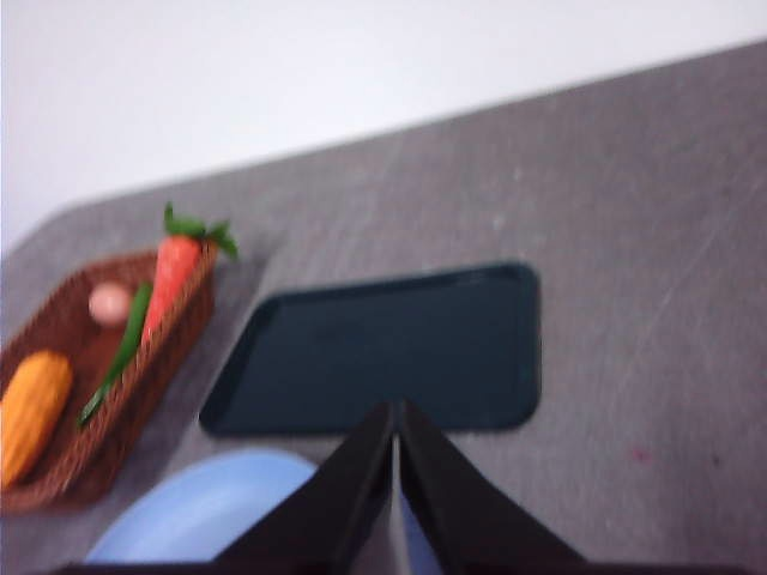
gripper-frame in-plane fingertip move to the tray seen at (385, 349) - left 0.01 m; down 0.13 m
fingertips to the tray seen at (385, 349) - 0.31 m
